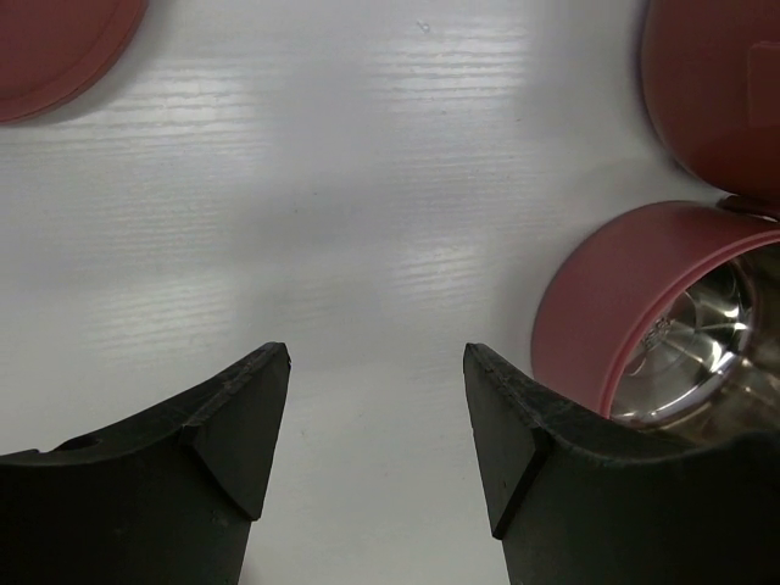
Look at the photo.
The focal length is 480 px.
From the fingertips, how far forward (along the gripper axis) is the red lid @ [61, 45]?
About 0.10 m
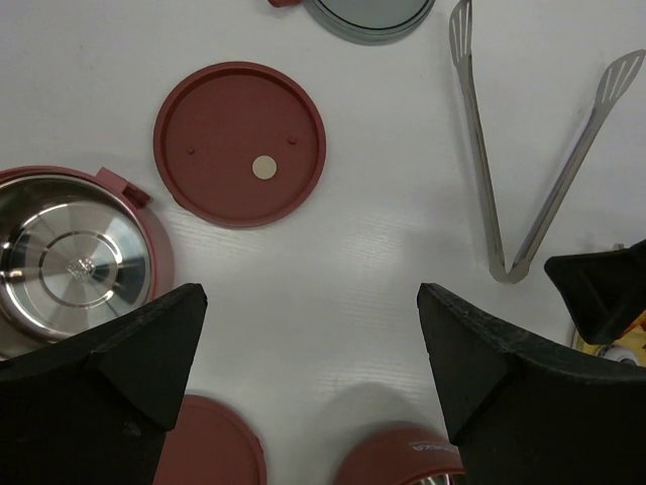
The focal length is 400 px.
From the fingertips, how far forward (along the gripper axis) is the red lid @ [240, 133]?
About 0.21 m
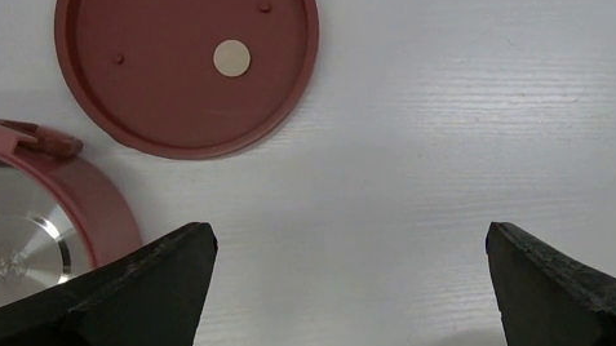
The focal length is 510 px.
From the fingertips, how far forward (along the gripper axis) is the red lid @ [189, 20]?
About 0.17 m
